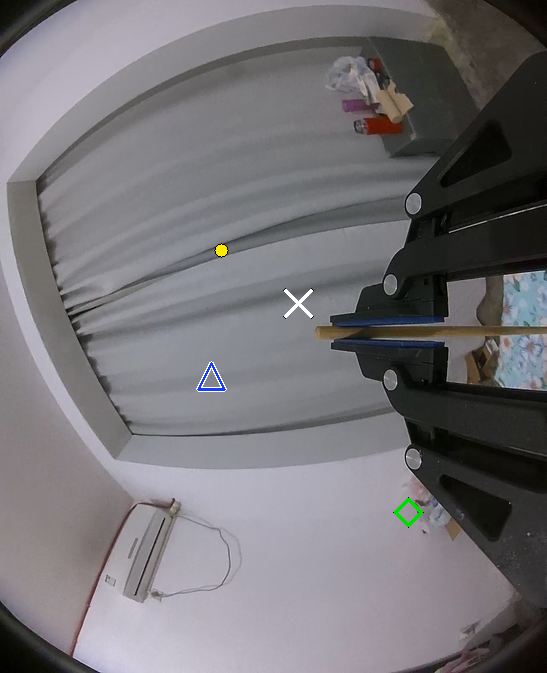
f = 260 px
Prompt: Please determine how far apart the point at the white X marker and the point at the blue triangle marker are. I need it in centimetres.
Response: 64

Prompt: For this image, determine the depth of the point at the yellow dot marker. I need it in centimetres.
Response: 103

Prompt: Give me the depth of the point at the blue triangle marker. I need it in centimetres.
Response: 138

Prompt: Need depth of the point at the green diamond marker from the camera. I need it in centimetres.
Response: 122

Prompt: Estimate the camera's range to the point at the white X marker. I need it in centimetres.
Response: 114

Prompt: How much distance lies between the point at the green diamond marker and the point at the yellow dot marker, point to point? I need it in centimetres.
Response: 185

